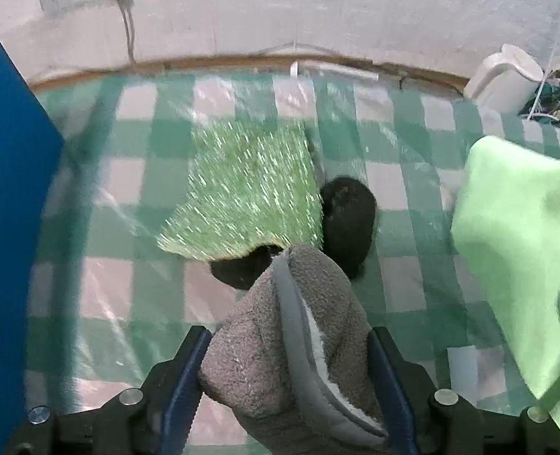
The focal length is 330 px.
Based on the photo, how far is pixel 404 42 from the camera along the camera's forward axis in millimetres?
704

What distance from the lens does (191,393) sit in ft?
0.288

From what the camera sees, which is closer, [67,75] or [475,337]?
[475,337]

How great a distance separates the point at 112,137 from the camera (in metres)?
0.207

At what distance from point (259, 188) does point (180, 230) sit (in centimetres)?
4.4

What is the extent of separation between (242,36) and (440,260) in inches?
28.71

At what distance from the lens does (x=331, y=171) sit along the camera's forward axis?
0.222 m

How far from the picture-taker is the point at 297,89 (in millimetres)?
232

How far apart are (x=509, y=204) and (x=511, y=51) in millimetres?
719

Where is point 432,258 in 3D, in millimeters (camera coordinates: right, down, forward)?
(104, 20, 210)

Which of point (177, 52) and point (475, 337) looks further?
point (177, 52)

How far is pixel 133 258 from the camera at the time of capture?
7.04 inches

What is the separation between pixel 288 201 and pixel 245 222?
24 mm

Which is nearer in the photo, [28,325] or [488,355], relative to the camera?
[28,325]

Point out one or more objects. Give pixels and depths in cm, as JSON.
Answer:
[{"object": "grey fleece glove", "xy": [299, 369], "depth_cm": 8.1}, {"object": "checked tablecloth", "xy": [116, 293], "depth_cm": 16.8}, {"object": "sparkly green cloth", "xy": [251, 196], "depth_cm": 16.2}]

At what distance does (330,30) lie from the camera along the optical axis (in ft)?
2.280

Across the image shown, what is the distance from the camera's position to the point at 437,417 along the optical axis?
6.7 cm

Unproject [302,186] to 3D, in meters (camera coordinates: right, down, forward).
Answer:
(0.012, -0.021, 0.167)
